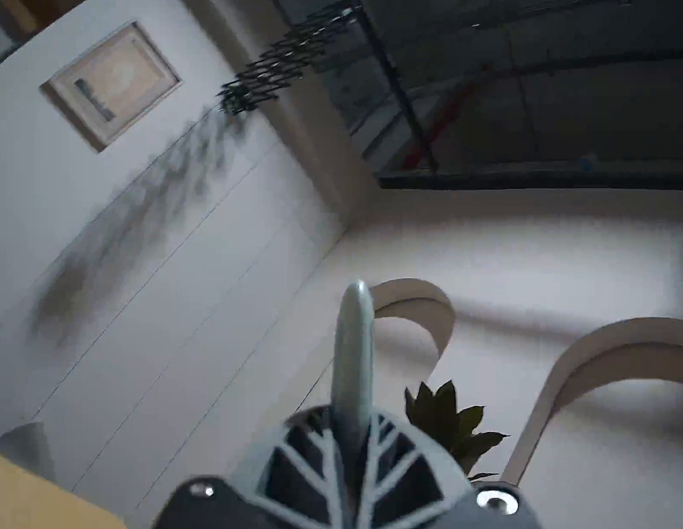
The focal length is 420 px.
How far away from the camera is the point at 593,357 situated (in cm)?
174.1

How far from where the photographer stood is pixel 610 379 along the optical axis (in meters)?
1.641

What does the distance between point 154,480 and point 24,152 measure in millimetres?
1864

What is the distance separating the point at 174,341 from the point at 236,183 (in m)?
0.985

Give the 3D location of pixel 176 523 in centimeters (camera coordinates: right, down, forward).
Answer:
(-2.8, 4.4, 6.5)

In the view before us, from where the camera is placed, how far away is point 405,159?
4155 mm

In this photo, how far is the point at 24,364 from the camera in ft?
5.871

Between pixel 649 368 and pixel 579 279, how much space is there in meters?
0.490

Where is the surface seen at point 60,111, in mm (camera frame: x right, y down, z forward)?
(-1329, -737, 1865)

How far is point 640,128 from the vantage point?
10.275 feet

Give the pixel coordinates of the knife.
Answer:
[355,345]

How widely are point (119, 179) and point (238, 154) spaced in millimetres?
702

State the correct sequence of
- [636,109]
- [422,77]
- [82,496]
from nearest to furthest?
1. [82,496]
2. [636,109]
3. [422,77]

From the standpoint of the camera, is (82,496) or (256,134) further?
(256,134)

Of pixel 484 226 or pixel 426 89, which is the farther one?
pixel 426 89

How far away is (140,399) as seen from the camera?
2187 millimetres

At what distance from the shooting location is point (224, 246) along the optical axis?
2.474 meters

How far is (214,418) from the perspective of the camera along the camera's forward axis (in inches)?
94.66
